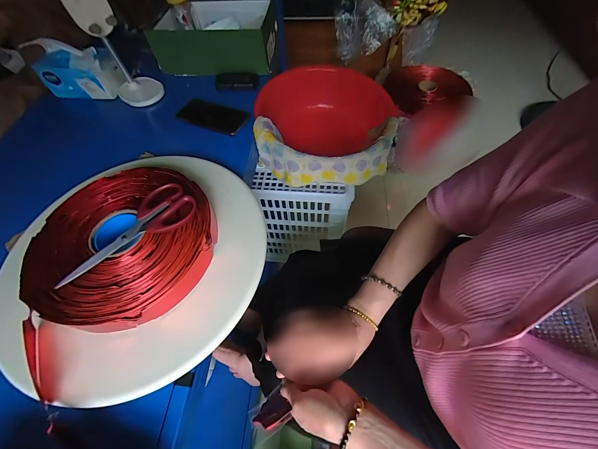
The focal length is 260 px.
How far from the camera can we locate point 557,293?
18.6 centimetres

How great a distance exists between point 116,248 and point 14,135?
86.3 centimetres

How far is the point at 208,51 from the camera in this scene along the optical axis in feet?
2.215

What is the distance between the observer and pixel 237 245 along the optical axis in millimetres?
427

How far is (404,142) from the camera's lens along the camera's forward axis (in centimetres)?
119.9

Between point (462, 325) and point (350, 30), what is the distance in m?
1.364

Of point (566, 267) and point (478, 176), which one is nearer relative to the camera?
point (566, 267)

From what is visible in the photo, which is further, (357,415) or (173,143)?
(173,143)

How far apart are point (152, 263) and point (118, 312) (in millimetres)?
70

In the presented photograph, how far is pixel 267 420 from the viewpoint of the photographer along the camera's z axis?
36.0cm

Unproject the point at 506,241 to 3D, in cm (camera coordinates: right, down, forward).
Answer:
(18.2, 1.5, 23.2)

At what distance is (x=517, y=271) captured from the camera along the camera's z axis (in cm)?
21.6

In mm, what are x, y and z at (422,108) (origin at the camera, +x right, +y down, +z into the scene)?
(504, -473, 1077)

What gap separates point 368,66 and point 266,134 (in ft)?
2.958

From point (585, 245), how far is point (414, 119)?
106.5cm

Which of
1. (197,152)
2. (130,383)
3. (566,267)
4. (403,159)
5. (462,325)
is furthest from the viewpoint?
(403,159)

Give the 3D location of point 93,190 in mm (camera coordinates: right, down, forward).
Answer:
(-341, -56, 440)

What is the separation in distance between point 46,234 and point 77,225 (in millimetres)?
46

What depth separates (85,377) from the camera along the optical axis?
0.330 metres

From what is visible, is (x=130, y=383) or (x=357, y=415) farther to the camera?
(x=130, y=383)

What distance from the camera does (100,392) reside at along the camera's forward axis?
32.1cm

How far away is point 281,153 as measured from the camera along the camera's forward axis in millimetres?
562

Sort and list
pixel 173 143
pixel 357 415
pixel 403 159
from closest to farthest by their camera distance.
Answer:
pixel 357 415 → pixel 173 143 → pixel 403 159
